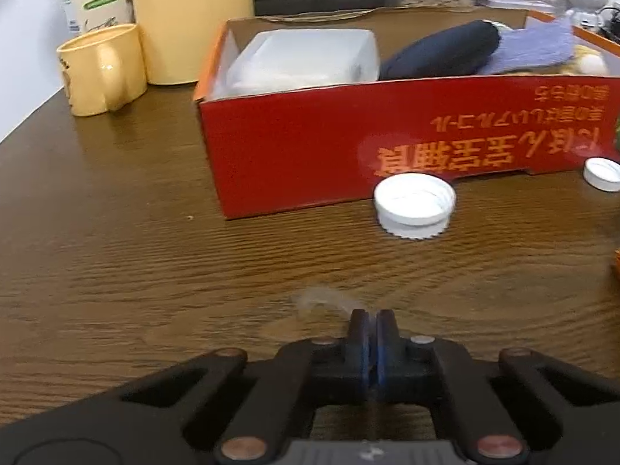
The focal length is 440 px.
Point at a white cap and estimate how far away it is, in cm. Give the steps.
Location: (413, 204)
Endpoints: (375, 205), (454, 205)
Size in pixels = 454 - 375 = 79 px
Actual size ≈ 4.0 cm
Depth = focal length · actual size / size in pixels = 440 · 4.0 / 79 = 22.3 cm
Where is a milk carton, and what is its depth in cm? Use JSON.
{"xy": [95, 0], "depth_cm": 41.8}
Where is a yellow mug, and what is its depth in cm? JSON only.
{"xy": [101, 64], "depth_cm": 32.9}
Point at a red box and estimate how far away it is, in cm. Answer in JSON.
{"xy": [300, 148], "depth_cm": 21.6}
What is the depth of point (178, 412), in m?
0.065
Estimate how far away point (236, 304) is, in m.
0.185
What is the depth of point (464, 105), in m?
0.223
